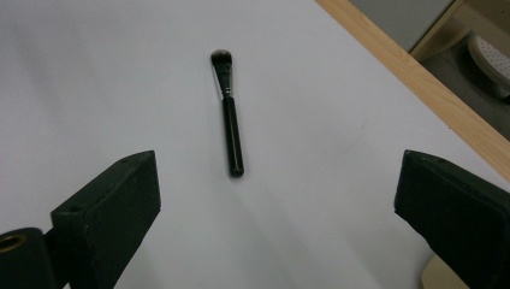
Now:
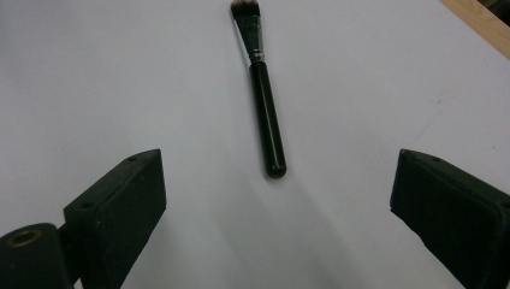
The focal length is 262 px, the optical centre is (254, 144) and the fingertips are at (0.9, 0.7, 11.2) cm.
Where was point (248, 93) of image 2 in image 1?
[220, 119]
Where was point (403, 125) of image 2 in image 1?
[335, 143]
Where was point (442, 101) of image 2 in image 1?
[365, 127]
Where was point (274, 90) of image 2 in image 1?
[240, 117]
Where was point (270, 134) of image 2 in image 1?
[233, 147]
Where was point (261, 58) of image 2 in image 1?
[231, 94]
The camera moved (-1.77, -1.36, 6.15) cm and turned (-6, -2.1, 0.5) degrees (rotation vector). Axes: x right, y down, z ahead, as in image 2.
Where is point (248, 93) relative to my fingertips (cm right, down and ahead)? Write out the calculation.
Same point in image 1: (220, 119)
Lens distortion: small
Corrected for the turn = (220, 119) rotated by (6, 2.1, -0.5) degrees = (229, 91)
Shift in x = 229 − 248 = -19 px
Pixels from centre = 229 − 254 = -25 px
Depth = (focal length × move right − pixels from centre × move ahead) ÷ shift = (262 × (-1.77) − (-25) × 6.15) ÷ (-19) = (-463.74 − (-153.75)) ÷ (-19) = -309.99 ÷ (-19) = 16.3 cm
Right of the camera = (x − centre x) × depth ÷ focal length = (248 − 254) × 16.3 ÷ 262 = -0.4 cm
Down from the camera = (y − centre y) × depth ÷ focal length = (93 − 144) × 16.3 ÷ 262 = -3.2 cm
From the fingertips = (right, down, depth) − fingertips = (-0.4, -3.2, 16.3) − (0.9, 0.7, 11.2) = (-1.3, -3.9, 5.1) cm
Between the fingers? no
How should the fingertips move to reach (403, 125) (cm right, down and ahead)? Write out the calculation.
Same point in image 1: (335, 143)
Lens distortion: small
Corrected for the turn = (335, 143) rotated by (6, 2.1, -0.5) degrees = (346, 115)
Shift in x = 346 − 403 = -57 px
Pixels from centre = 346 − 254 = 92 px
Depth = (focal length × move right − pixels from centre × move ahead) ÷ shift = (262 × (-1.77) − 92 × 6.15) ÷ (-57) = (-463.74 − 565.8) ÷ (-57) = -1029.54 ÷ (-57) = 18.1 cm
Right of the camera = (x − centre x) × depth ÷ focal length = (403 − 254) × 18.1 ÷ 262 = 10.3 cm
Down from the camera = (y − centre y) × depth ÷ focal length = (125 − 144) × 18.1 ÷ 262 = -1.3 cm
From the fingertips = (right, down, depth) − fingertips = (10.3, -1.3, 18.1) − (0.9, 0.7, 11.2) = (9.4, -2.0, 6.9) cm
Between the fingers? no
